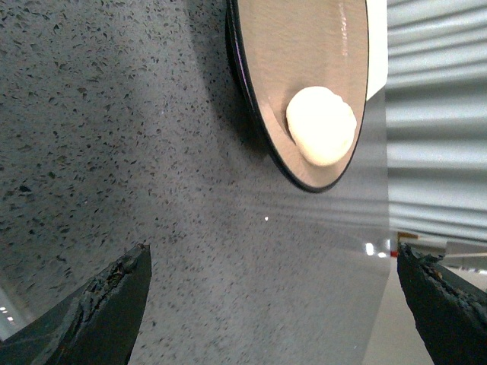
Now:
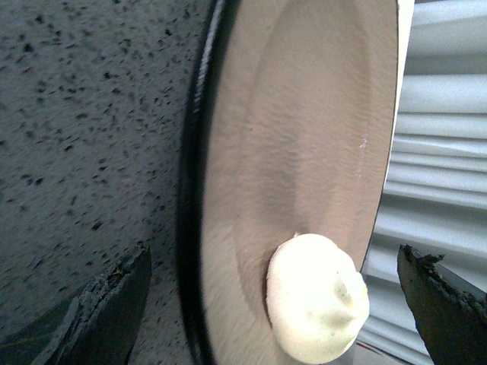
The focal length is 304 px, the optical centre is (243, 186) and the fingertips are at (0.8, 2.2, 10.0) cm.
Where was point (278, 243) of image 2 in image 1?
[290, 98]
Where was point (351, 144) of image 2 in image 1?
[333, 30]
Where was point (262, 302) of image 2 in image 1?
[287, 131]
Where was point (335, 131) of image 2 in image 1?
[319, 21]
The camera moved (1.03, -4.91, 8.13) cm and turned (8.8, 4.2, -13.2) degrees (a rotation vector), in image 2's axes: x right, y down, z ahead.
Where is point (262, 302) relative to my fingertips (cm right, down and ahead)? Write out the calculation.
Same point in image 1: (287, 131)
Lens distortion: small
With the camera's turn undone = (287, 131) rotated by (-8.8, -4.2, 13.2) degrees = (270, 187)
Parallax in y = 187 - 302 = -115 px
Pixels from centre = 187 - 186 = 1 px
Depth = (focal length * move down - pixels from centre * move ahead) / parallax = (304 * (-4.91) - 1 * 8.13) / (-115) = (-1492.64 - 8.13) / (-115) = -1500.77 / (-115) = 13.1 cm
Right of the camera = (x - centre x) * depth / focal length = (262 - 243) * 13.1 / 304 = 0.8 cm
Down from the camera = (y - centre y) * depth / focal length = (302 - 186) * 13.1 / 304 = 5.0 cm
From the fingertips = (right, down, depth) - fingertips = (0.8, 5.0, 13.1) - (0.8, 2.2, 10.0) = (0.0, 2.8, 3.1) cm
Between the fingers? no
